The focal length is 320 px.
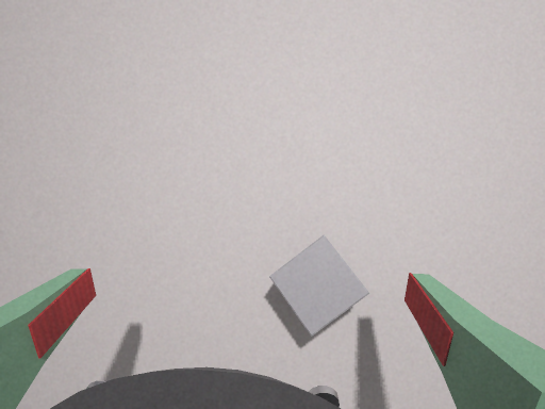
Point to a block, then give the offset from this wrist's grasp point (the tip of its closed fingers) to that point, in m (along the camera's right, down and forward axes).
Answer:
(318, 285), offset (0.028, 0.008, 0.028)

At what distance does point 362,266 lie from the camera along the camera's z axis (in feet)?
0.542

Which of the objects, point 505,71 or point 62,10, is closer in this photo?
point 505,71

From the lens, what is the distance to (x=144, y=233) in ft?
0.633

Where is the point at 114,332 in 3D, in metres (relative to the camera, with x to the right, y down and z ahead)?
(-0.093, 0.076, 0.187)

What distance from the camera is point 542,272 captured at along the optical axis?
0.149 metres

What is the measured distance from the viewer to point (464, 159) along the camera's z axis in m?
0.163

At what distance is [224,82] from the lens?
197mm

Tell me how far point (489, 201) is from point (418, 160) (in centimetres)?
3.9

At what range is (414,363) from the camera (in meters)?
0.154

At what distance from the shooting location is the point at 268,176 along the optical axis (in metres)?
0.183

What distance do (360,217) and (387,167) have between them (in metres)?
0.031

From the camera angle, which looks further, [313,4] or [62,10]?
[62,10]

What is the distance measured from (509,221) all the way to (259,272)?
0.420 feet

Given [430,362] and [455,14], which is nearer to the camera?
[430,362]

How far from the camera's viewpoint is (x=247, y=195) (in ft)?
0.602

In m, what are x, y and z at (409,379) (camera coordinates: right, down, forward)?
(0.066, 0.084, 0.153)

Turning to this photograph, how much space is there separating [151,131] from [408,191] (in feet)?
0.517
